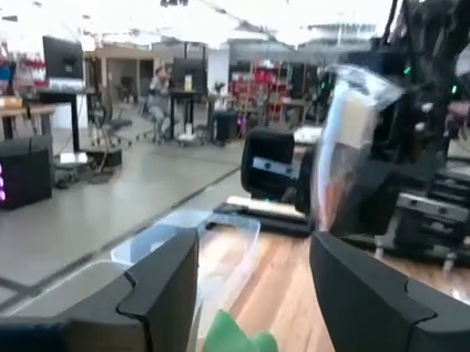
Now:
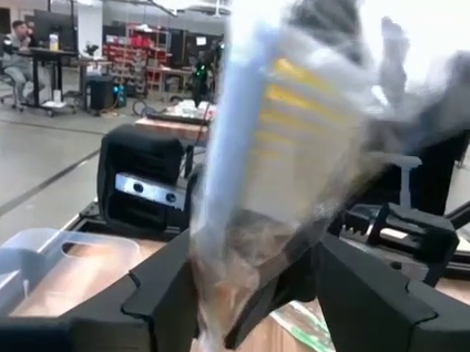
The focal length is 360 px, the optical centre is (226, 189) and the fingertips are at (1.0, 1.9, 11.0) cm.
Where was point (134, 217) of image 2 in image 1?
[265, 187]
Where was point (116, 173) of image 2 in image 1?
[254, 157]
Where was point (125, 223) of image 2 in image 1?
[260, 189]
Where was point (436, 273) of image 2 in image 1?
out of view
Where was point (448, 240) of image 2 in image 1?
out of view
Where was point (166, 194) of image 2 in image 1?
[286, 169]
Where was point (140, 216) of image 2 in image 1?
[268, 186]
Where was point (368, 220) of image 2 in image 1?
[423, 180]
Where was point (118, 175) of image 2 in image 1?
[254, 158]
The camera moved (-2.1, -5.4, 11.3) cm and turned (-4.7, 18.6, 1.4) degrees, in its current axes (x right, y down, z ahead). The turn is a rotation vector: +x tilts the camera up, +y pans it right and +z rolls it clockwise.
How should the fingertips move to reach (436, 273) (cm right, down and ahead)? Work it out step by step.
In image 1: out of view, so can't triangulate
Depth by eye ≈ 17.4 cm
Right of the camera ≈ 10.3 cm
Down from the camera ≈ 4.1 cm
Offset = (right, down, depth) − fingertips = (10.3, 4.1, 17.4) − (1.0, 1.9, 11.0) = (9.3, 2.2, 6.4) cm
Between the fingers? no
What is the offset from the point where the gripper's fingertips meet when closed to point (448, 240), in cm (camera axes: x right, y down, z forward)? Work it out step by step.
In image 1: out of view, so can't triangulate
Depth by eye ≈ 17.2 cm
Right of the camera = (x − centre x) × depth ÷ focal length = (448 − 226) × 17.2 ÷ 360 = 10.6 cm
Down from the camera = (y − centre y) × depth ÷ focal length = (240 − 189) × 17.2 ÷ 360 = 2.4 cm
Offset = (right, down, depth) − fingertips = (10.6, 2.4, 17.2) − (1.0, 1.9, 11.0) = (9.6, 0.5, 6.2) cm
Between the fingers? no
